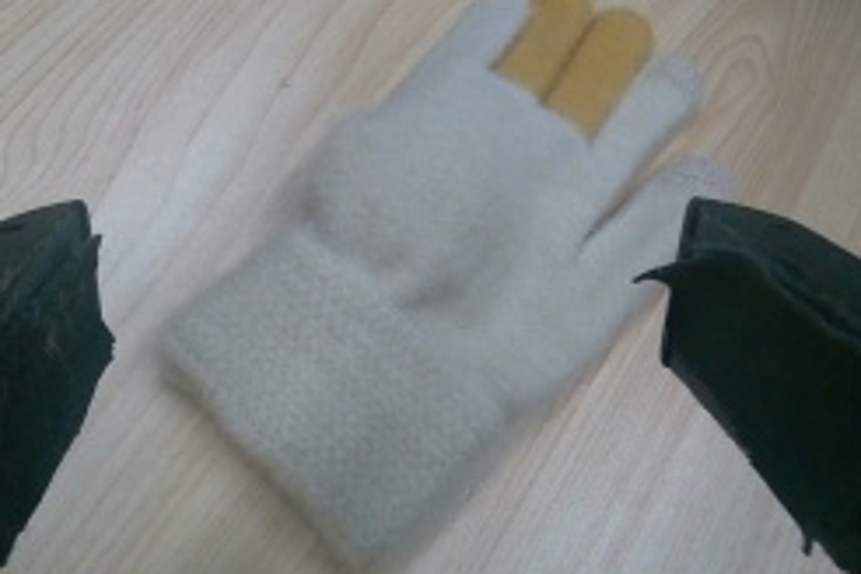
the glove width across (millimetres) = 91
